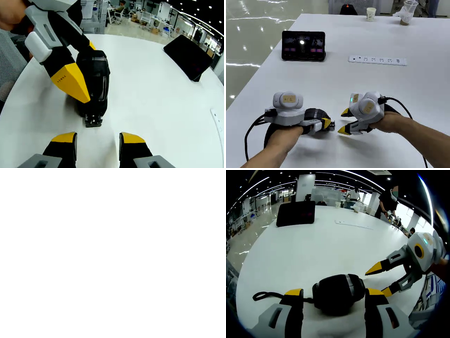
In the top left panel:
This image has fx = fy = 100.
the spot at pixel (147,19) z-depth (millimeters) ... 3232
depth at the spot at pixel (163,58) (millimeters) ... 383
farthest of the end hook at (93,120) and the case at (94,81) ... end hook
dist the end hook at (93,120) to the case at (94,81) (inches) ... 2.5
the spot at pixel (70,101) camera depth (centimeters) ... 17.5
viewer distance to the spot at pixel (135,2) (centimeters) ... 382.4
